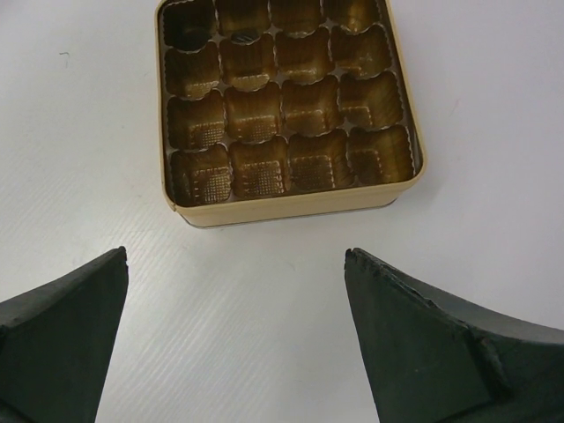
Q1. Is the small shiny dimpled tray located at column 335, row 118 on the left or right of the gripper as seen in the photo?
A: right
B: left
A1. A: right

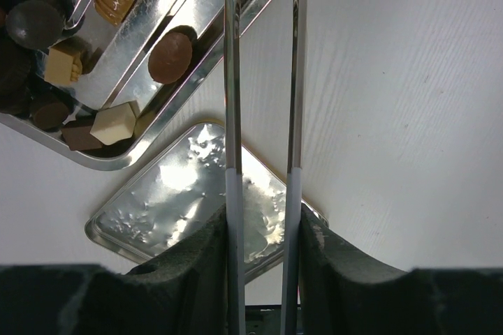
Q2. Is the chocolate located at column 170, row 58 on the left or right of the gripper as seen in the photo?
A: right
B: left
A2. B: left

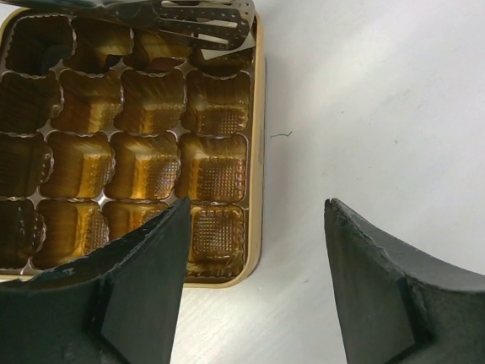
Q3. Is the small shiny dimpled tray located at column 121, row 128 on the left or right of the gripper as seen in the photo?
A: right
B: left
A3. B: left

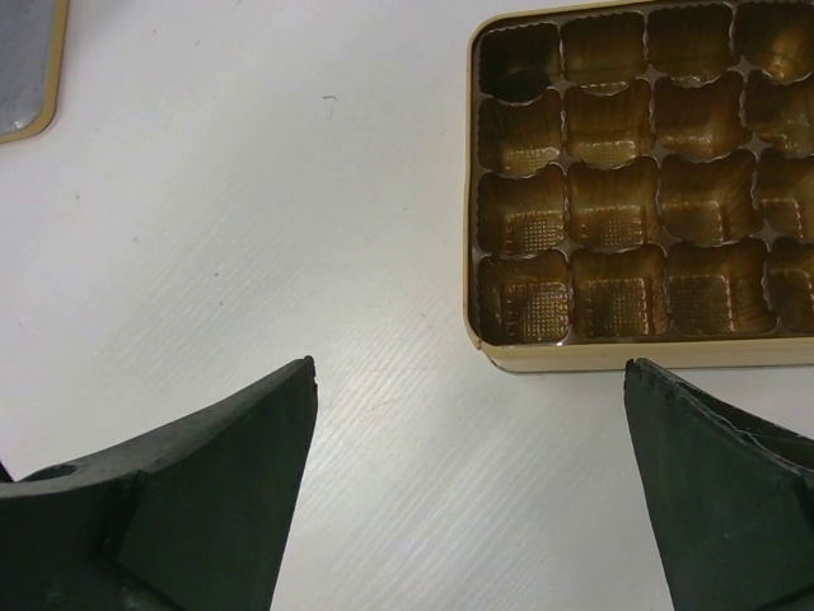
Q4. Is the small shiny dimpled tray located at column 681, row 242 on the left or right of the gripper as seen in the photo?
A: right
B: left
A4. A: right

